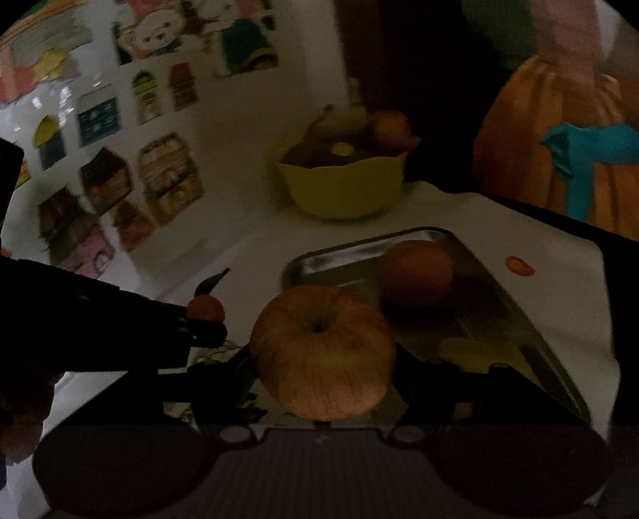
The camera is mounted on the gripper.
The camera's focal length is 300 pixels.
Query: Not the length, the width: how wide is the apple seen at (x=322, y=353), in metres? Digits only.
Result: 0.055
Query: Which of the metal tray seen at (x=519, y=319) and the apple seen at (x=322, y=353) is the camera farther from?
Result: metal tray
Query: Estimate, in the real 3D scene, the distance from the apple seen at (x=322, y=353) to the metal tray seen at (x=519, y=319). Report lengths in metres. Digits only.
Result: 0.206
